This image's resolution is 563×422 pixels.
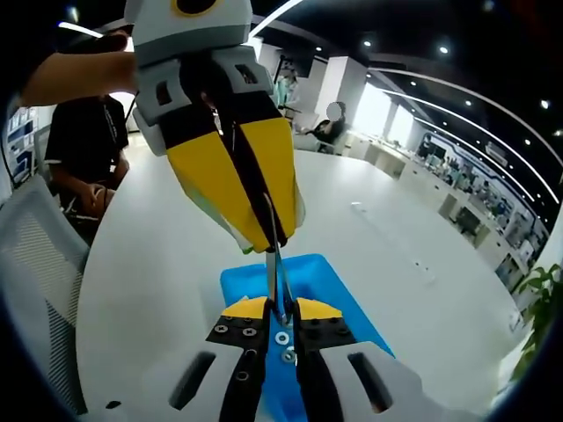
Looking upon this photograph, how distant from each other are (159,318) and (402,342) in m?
0.31

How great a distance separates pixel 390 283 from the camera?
0.877 feet

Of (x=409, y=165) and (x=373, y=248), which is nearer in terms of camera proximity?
(x=373, y=248)

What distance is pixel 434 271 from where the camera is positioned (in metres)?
0.32

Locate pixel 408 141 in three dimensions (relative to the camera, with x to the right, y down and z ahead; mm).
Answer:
(3689, -2156, 4253)

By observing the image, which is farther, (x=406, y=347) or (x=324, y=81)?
(x=324, y=81)

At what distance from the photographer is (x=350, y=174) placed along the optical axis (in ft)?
2.35

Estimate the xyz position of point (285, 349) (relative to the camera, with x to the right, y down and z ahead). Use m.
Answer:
(0.003, 0.140, 0.158)

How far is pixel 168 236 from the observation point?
24.7cm

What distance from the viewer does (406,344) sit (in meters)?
0.17

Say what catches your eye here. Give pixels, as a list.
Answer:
- tweezers [275,263]

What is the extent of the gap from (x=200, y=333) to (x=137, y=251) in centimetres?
15.1

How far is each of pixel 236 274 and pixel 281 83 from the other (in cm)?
192.1

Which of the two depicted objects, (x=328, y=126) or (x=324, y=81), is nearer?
(x=328, y=126)

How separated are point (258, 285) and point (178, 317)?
0.10 metres

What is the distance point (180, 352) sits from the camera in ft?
0.41

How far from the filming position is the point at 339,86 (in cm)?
319.3

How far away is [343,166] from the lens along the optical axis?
0.80m
